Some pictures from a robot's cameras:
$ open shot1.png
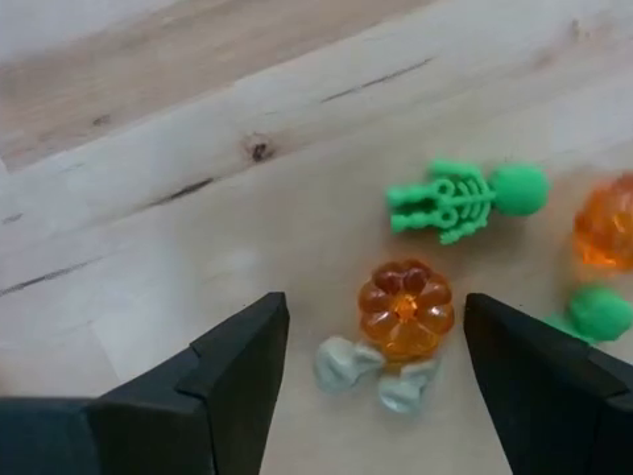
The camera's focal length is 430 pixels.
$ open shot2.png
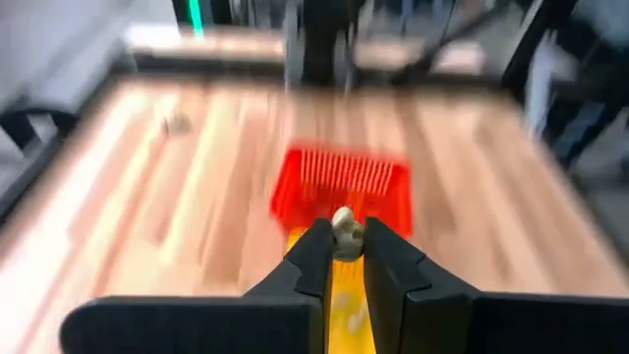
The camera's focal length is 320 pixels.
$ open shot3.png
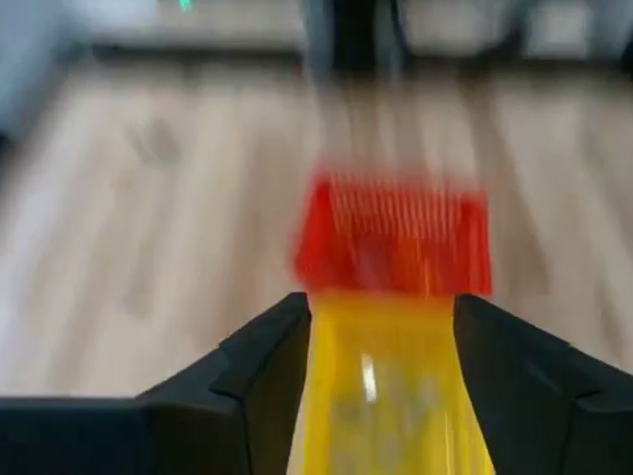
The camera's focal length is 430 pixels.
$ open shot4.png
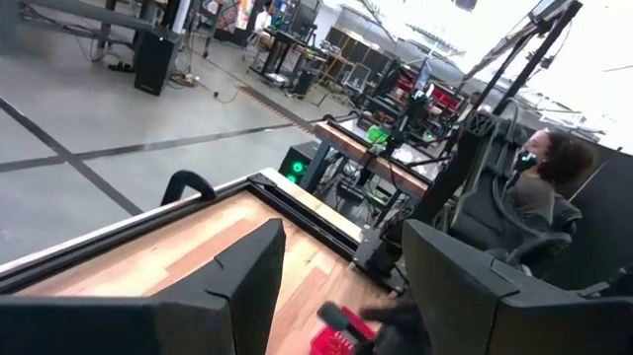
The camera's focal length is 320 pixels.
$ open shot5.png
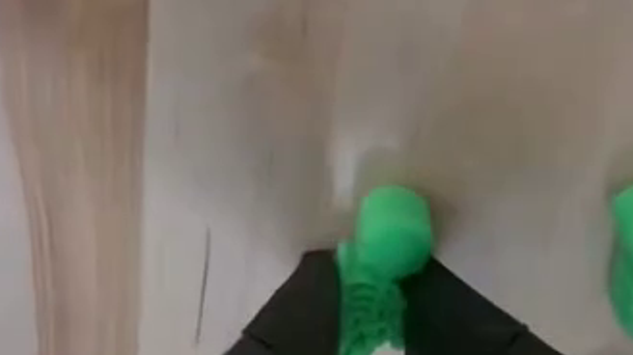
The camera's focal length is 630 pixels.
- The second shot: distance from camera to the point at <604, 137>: 26.4 inches
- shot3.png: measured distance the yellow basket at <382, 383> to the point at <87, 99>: 18.7 inches
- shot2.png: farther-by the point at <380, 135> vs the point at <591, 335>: 19.1 inches
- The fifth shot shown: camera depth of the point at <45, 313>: 3.8 inches
